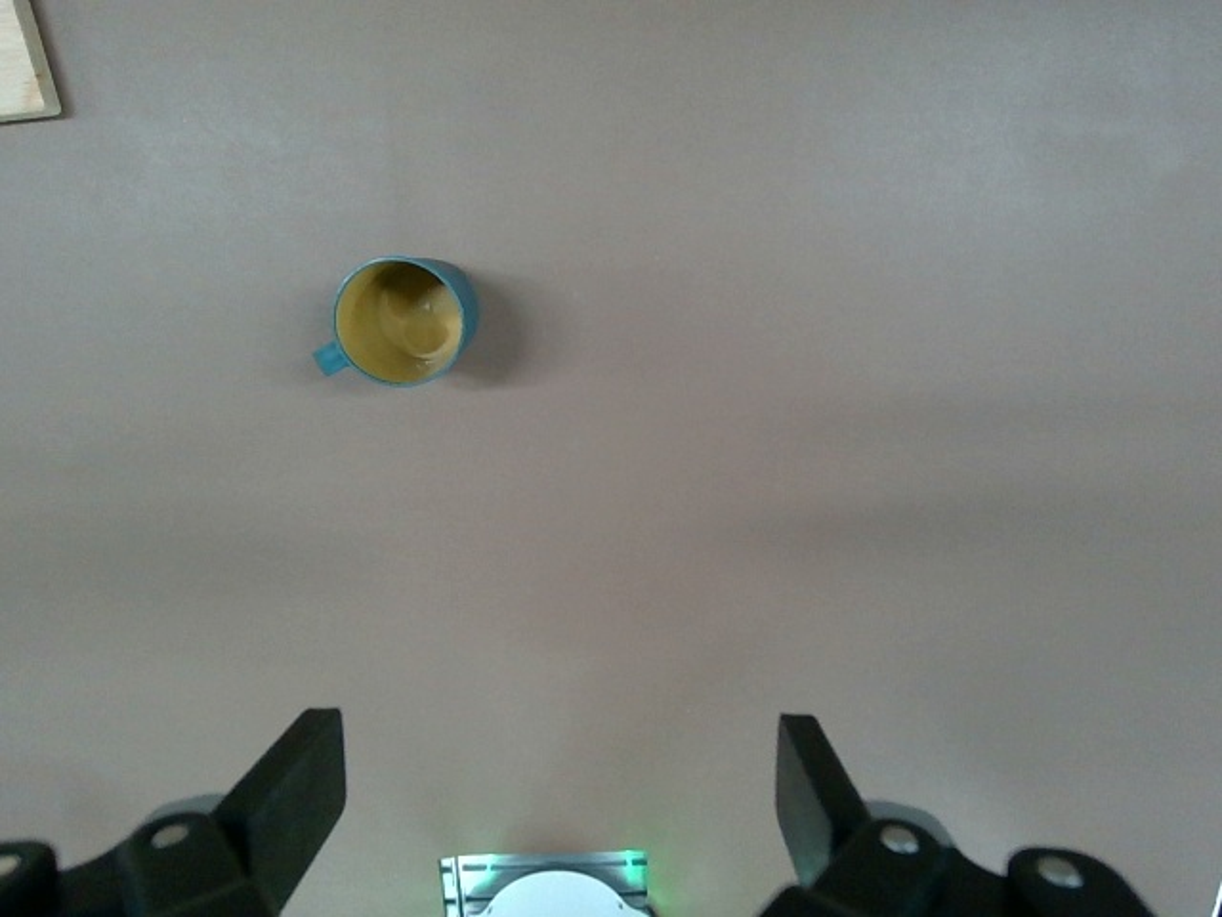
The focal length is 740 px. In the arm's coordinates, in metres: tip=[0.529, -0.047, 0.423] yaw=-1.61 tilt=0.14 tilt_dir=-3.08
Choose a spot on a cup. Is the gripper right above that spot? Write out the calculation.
Cup: pixel (405, 310)
Going straight down, the gripper lands at: (587, 400)
Offset right in the picture: about -0.134 m
Offset up in the picture: about 0.071 m
Picture right, in the arm's axes = (cos(yaw), sin(yaw)) = (cos(-1.61), sin(-1.61)) = (-0.039, -0.999)
Picture up, in the arm's axes = (-sin(yaw), cos(yaw)) = (0.999, -0.039)
Move = offset right * picture right + offset up * picture up = -0.134 * (-0.039, -0.999) + 0.071 * (0.999, -0.039) = (0.076, 0.131) m
Target = tip + move = (0.529, -0.047) + (0.076, 0.131) = (0.605, 0.084) m
Length of the move = sqrt(0.076^2 + 0.131^2) = 0.151 m
Lined up (within 0.02 m)? 0.151 >= 0.02, so no
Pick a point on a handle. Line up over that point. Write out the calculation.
Handle: pixel (329, 358)
Going straight down, the gripper lands at: (587, 400)
Offset right in the picture: about -0.169 m
Offset up in the picture: about 0.044 m
Picture right, in the arm's axes = (cos(yaw), sin(yaw)) = (cos(-1.61), sin(-1.61)) = (-0.039, -0.999)
Picture up, in the arm's axes = (-sin(yaw), cos(yaw)) = (0.999, -0.039)
Move = offset right * picture right + offset up * picture up = -0.169 * (-0.039, -0.999) + 0.044 * (0.999, -0.039) = (0.051, 0.167) m
Target = tip + move = (0.529, -0.047) + (0.051, 0.167) = (0.580, 0.120) m
Length of the move = sqrt(0.051^2 + 0.167^2) = 0.175 m
Lined up already (within 0.02 m)? 0.175 >= 0.02, so no
